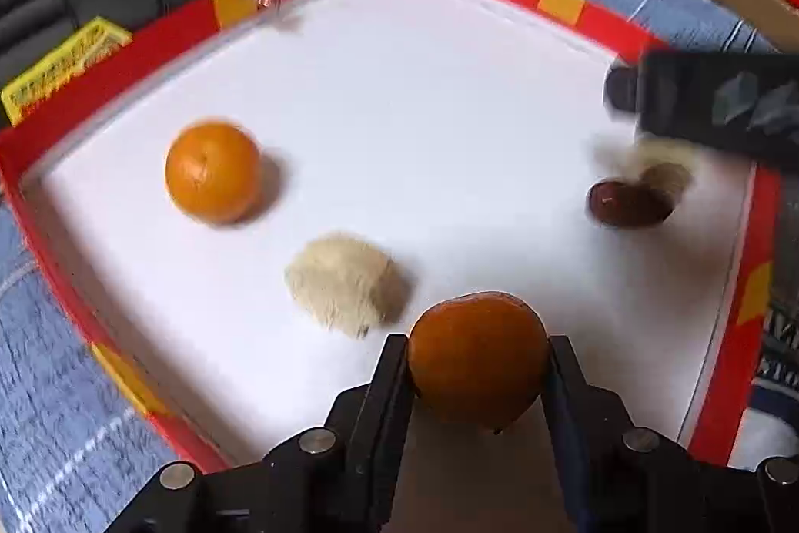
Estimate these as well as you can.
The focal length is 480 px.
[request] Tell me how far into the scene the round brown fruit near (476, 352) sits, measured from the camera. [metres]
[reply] 0.100
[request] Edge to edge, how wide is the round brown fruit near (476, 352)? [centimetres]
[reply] 3.2
